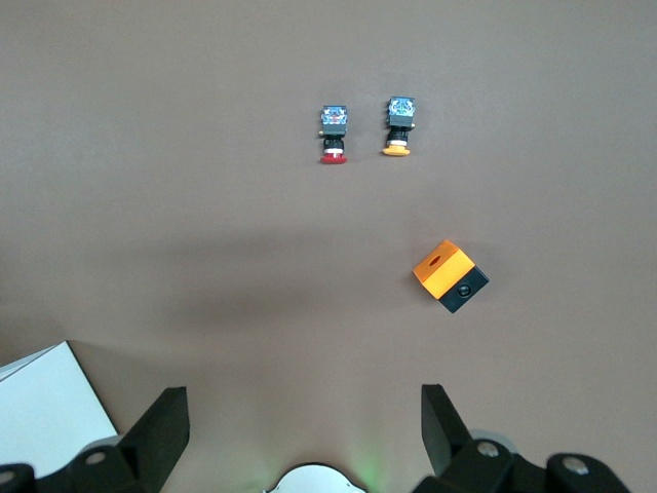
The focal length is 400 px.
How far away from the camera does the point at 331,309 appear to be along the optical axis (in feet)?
2.116

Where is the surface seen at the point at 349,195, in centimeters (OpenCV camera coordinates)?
(2.8, -8.0, 60.6)

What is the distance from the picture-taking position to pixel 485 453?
102 millimetres

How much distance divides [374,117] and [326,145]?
0.083 meters

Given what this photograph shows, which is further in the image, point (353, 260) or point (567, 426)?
point (567, 426)

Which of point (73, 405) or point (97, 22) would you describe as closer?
point (97, 22)

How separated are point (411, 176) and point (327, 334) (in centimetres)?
28.5

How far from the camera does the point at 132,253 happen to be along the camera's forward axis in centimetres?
63.1

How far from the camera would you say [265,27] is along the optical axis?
1.833 ft

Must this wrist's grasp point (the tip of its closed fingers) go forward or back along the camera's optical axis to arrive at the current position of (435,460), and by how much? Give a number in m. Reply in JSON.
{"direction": "back", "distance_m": 0.036}

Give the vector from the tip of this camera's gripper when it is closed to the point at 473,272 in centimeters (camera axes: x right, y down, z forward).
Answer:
(20.9, -2.6, 38.6)

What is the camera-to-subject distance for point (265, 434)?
696mm

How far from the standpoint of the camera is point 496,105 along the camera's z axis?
1.881 ft

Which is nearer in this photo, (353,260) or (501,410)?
(353,260)

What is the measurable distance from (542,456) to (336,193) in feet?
1.921

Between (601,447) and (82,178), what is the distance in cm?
97.1

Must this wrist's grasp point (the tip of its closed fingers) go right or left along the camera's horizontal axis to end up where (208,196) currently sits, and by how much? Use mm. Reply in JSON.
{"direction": "left", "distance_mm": 177}

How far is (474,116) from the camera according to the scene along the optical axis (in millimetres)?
578

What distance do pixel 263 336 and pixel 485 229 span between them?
393mm

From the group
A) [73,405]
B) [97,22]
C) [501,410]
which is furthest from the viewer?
[501,410]

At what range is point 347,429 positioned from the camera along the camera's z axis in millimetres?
691

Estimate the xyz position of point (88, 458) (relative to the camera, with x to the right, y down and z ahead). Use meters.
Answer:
(-0.063, 0.055, 0.103)

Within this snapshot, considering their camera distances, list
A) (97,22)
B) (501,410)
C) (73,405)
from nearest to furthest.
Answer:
(97,22)
(73,405)
(501,410)

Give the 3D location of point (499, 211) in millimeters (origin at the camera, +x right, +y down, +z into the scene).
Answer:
(257, -57, 605)

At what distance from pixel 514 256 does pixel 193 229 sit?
0.505 meters

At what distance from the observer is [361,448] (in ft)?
2.288

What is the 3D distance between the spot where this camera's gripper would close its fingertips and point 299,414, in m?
0.571
